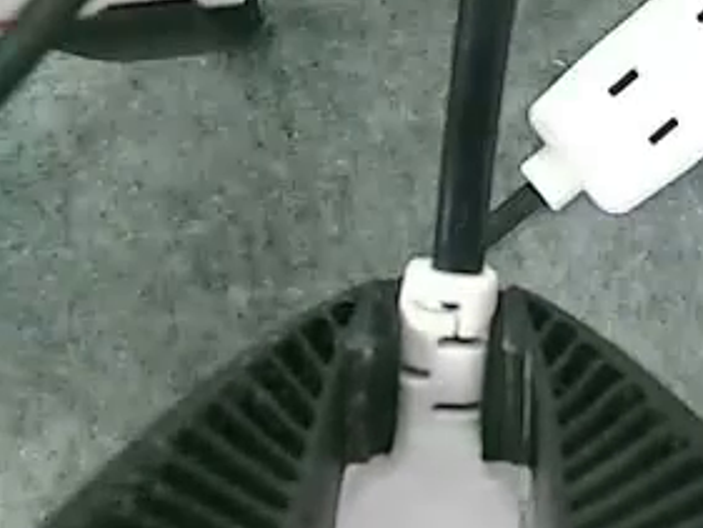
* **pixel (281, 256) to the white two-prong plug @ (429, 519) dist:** 115 mm
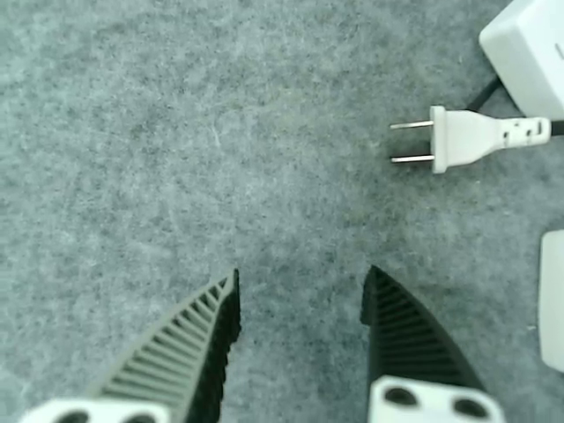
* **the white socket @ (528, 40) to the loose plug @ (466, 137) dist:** 37 mm
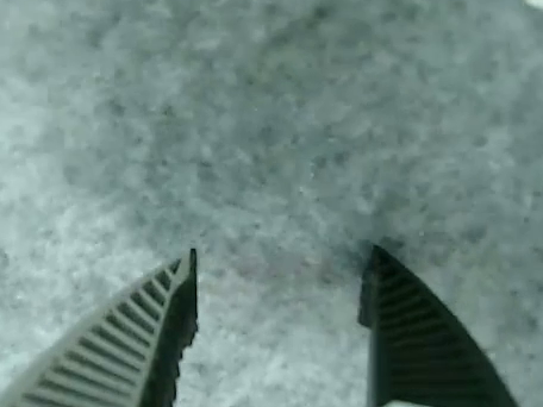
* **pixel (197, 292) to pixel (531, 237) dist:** 76 mm
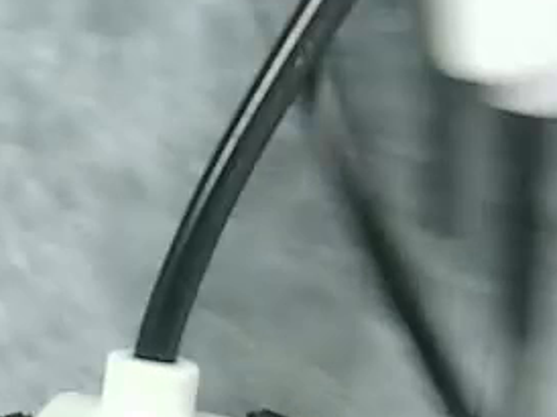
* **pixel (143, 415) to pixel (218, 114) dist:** 43 mm
